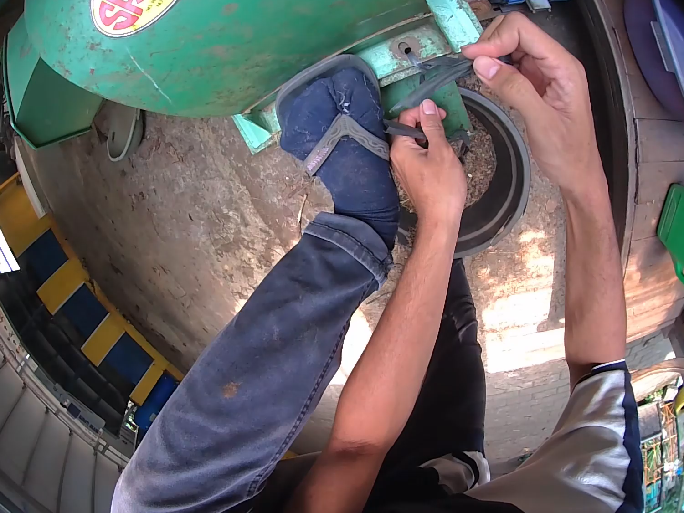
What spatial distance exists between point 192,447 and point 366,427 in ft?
0.606

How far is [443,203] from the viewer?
0.822 ft

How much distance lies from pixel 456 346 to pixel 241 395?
53.0 centimetres

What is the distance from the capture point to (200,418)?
0.158m

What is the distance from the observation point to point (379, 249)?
288 mm

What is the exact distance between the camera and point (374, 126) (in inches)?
8.97

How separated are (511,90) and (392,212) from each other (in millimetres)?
198

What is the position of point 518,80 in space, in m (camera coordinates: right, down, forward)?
(0.098, -0.100, 0.110)

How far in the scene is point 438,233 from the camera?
0.255 m

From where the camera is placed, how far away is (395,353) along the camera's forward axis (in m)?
0.264

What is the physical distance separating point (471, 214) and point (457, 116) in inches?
28.59

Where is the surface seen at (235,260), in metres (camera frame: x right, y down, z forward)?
(-0.627, 0.021, 1.571)

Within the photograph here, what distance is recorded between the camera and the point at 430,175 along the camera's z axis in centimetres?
25.0

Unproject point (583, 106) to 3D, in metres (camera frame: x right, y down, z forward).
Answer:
(0.142, -0.091, 0.099)

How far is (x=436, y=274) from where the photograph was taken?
0.868 ft

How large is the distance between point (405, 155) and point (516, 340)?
1.483 metres

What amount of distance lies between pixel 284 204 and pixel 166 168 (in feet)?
2.658

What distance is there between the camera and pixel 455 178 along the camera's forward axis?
24.5 centimetres
